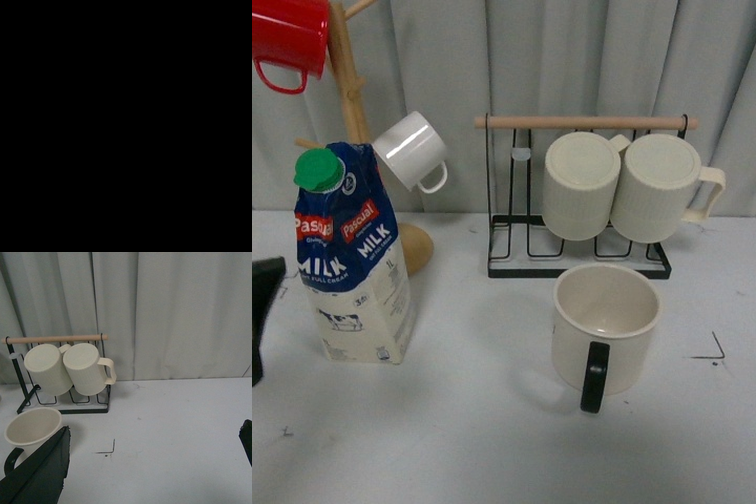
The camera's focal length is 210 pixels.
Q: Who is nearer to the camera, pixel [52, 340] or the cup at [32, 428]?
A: The closer one is the cup at [32, 428].
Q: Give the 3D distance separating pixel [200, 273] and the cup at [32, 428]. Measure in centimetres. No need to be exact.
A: I get 49 cm.
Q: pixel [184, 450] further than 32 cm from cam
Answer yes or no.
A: Yes
